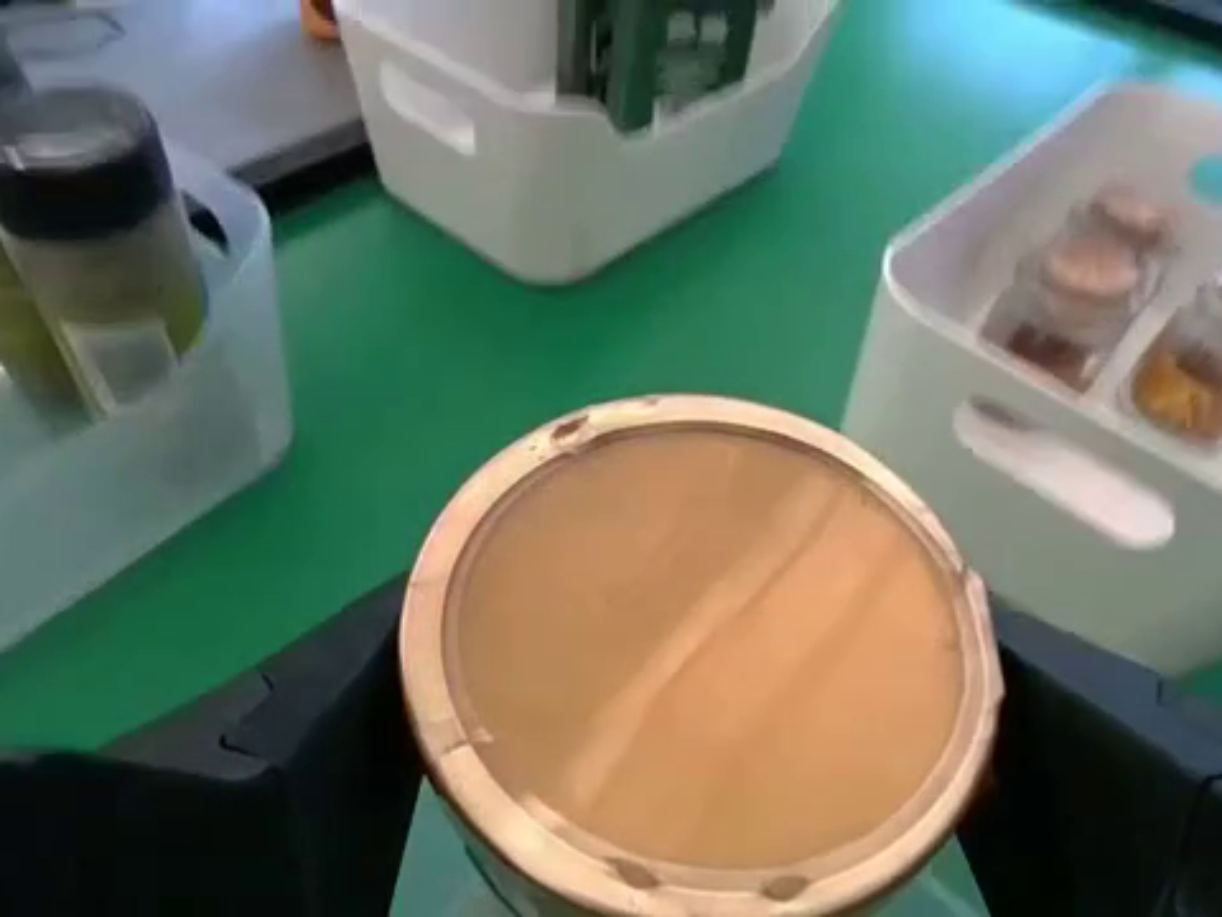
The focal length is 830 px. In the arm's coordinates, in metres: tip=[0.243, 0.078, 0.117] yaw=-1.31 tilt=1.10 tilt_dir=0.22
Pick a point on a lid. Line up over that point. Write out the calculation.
Lid: at (418, 668)
Going straight down, the gripper lands at: (648, 611)
Offset right in the picture ≈ -0.026 m
Offset up in the picture ≈ -0.022 m
Picture right, in the arm's axes = (cos(yaw), sin(yaw)) = (cos(-1.31), sin(-1.31)) = (0.258, -0.966)
Picture up, in the arm's axes = (-sin(yaw), cos(yaw)) = (0.966, 0.258)
Move = offset right × picture right + offset up × picture up = -0.026 × (0.258, -0.966) + (-0.022) × (0.966, 0.258) = (-0.028, 0.019) m
Goal = tip + move = (0.243, 0.078) + (-0.028, 0.019) = (0.215, 0.097) m
Length of the move = √((-0.028)² + 0.019²) = 0.034 m
Already lined up (within 0.02 m)? 0.034 ≥ 0.02, so no
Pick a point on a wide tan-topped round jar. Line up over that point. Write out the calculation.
Wide tan-topped round jar: at (698, 648)
Going straight down, the gripper lands at: (648, 611)
Offset right in the picture ≈ 0.001 m
Offset up in the picture ≈ -0.020 m
Picture right, in the arm's axes = (cos(yaw), sin(yaw)) = (cos(-1.31), sin(-1.31)) = (0.258, -0.966)
Picture up, in the arm's axes = (-sin(yaw), cos(yaw)) = (0.966, 0.258)
Move = offset right × picture right + offset up × picture up = 0.001 × (0.258, -0.966) + (-0.020) × (0.966, 0.258) = (-0.019, -0.006) m
Goal = tip + move = (0.243, 0.078) + (-0.019, -0.006) = (0.224, 0.072) m
Length of the move = √((-0.019)² + (-0.006)²) = 0.01992 m
Already lined up (within 0.02 m)? 0.01992 < 0.02, so yes
